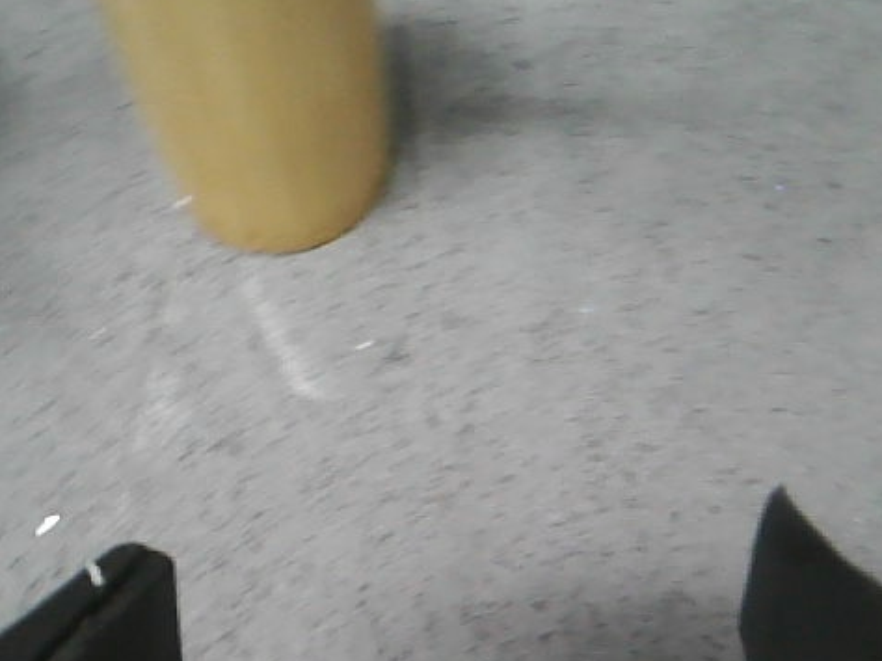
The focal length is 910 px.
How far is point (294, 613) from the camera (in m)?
0.27
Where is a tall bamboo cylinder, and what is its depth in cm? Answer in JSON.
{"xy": [244, 32], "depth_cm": 23.7}
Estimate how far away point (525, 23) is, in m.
0.38
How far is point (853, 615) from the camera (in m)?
0.09
